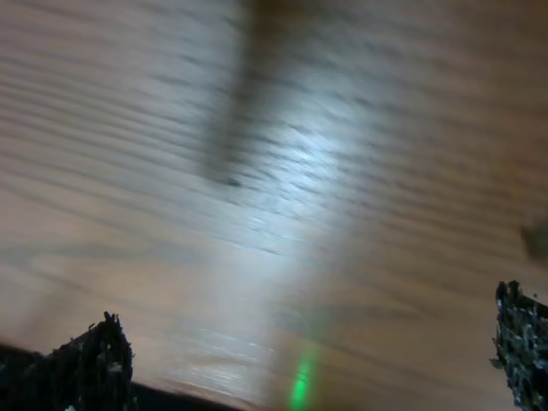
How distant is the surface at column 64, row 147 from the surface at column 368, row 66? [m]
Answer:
0.094
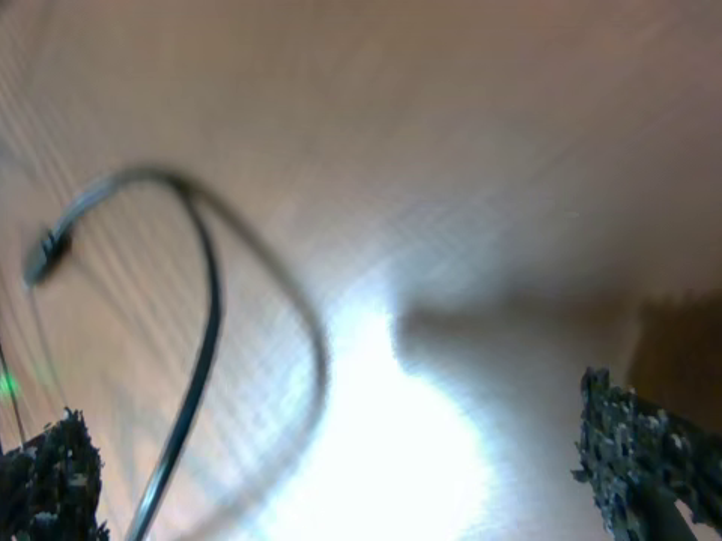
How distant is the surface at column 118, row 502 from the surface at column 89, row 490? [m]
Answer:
0.147
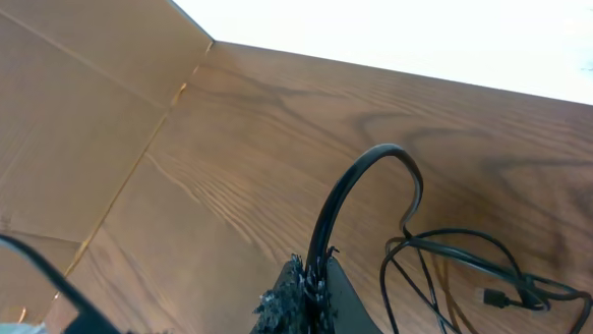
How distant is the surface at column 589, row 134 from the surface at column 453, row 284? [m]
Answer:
0.221
